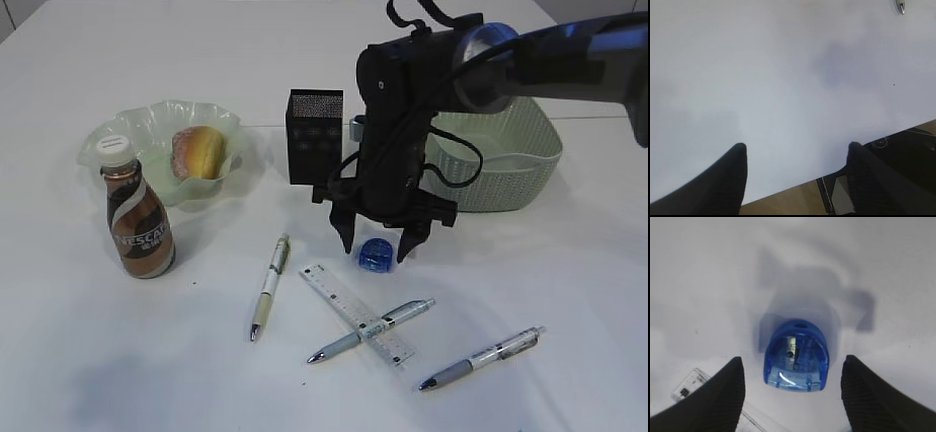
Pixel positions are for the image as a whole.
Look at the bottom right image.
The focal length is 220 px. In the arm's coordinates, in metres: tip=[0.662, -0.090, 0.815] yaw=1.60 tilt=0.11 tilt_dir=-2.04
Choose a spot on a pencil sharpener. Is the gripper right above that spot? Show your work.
Pencil sharpener: pixel (796, 355)
Where the gripper would land: (791, 360)
Offset right in the picture: about 0.002 m
Offset up in the picture: about 0.003 m
Picture right, in the arm's axes = (cos(yaw), sin(yaw)) = (cos(1.60), sin(1.60)) = (-0.029, 1.000)
Picture up, in the arm's axes = (-sin(yaw), cos(yaw)) = (-1.000, -0.029)
Move = offset right * picture right + offset up * picture up = 0.002 * (-0.029, 1.000) + 0.003 * (-1.000, -0.029) = (-0.003, 0.002) m
New position = tip + move = (0.662, -0.090) + (-0.003, 0.002) = (0.659, -0.088) m
Length of the move = sqrt((-0.003)^2 + 0.002^2) = 0.004 m
Lined up (within 0.02 m)? 0.004 < 0.02, so yes
